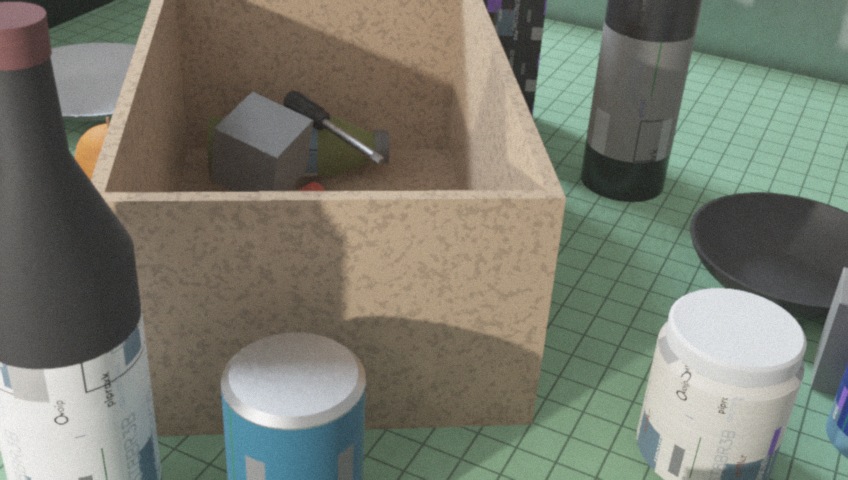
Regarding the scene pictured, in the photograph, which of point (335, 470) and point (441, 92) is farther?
point (441, 92)

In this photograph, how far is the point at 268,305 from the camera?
59.1 centimetres

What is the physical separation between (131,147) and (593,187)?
435mm

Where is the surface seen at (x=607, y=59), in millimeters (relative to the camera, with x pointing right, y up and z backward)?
(153, 151, -859)

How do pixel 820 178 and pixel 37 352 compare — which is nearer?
pixel 37 352

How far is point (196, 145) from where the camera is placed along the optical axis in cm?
94.1

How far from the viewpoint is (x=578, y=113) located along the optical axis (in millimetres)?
1056

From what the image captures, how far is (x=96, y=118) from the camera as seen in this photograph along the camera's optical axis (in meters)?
0.975

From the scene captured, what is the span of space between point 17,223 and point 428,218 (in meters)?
0.221

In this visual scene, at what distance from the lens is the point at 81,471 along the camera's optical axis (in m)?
0.496

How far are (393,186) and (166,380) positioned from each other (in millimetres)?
344

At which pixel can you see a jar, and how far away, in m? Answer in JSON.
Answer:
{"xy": [721, 387], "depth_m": 0.572}

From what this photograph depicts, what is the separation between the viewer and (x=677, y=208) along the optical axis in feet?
2.969

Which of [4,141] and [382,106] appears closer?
[4,141]

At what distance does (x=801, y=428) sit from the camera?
674 millimetres

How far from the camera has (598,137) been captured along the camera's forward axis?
0.895 meters

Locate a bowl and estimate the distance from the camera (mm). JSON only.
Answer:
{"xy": [774, 248], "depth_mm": 848}

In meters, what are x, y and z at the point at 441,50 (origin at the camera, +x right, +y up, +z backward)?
(0.016, 0.169, -0.914)

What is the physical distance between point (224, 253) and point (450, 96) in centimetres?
41.9
